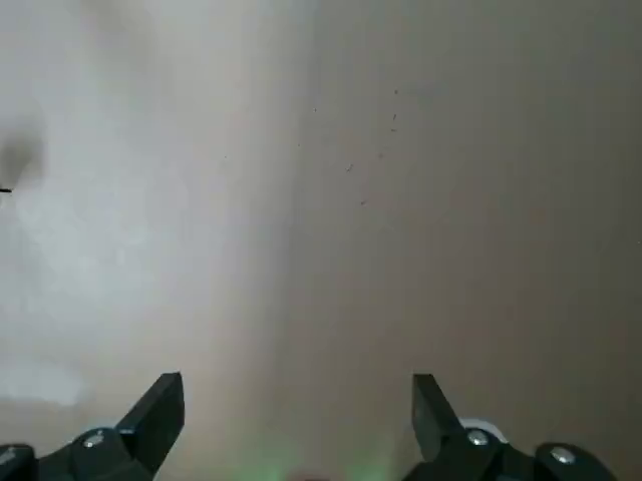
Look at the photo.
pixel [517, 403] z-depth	63.4 cm
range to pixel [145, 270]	64.1 cm
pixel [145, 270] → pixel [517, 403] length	65.1 cm
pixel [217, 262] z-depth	63.1 cm
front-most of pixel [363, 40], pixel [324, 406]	Pixel [363, 40]
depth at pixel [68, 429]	69.9 cm
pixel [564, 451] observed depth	9.0 cm
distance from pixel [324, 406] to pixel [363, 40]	58.4 cm
